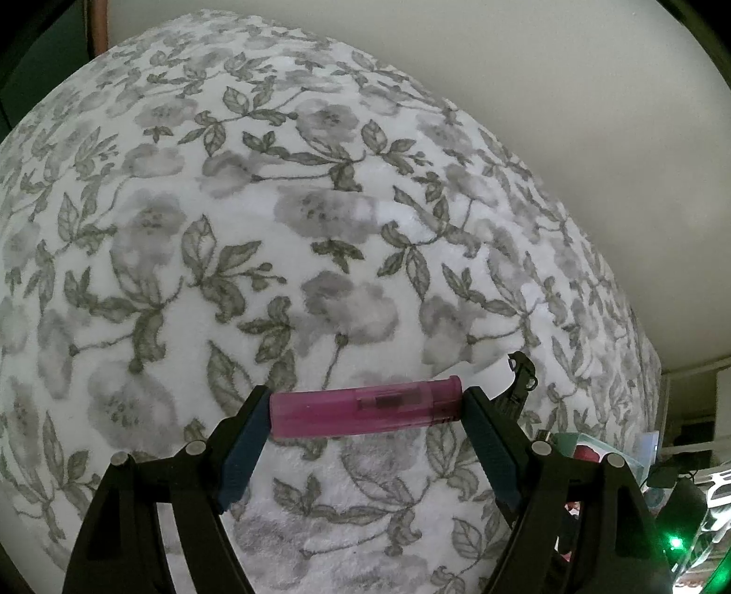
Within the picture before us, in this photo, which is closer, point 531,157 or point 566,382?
point 566,382

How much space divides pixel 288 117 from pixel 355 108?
0.074m

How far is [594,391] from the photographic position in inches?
9.66

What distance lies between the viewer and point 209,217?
0.565 feet

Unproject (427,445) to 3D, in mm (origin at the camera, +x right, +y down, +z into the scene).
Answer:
(43, 101, 174)

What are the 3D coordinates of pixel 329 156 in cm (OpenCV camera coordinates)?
(-3.0, -11.9, 22.2)

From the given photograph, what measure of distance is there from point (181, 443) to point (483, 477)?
21.6cm

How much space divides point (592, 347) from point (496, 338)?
0.580ft

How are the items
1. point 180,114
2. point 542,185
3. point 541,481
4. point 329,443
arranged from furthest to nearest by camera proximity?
point 542,185 → point 180,114 → point 329,443 → point 541,481

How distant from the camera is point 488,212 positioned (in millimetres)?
262

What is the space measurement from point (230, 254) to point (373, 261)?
99 millimetres

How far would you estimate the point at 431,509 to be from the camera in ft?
0.525

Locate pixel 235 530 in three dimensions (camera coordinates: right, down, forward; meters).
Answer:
(-0.080, 0.141, 0.119)

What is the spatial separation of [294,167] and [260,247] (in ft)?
0.255

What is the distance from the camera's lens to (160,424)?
126 mm

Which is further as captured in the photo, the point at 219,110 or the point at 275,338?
the point at 219,110

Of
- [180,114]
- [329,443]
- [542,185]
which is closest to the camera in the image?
[329,443]

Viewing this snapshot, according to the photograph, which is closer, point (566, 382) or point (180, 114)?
point (180, 114)

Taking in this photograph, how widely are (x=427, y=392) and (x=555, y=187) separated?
1.359 feet

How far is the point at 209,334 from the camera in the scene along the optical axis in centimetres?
15.4

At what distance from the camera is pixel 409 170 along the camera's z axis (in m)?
0.245

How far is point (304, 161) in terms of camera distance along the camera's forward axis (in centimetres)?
21.3

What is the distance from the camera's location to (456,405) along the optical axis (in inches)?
4.14
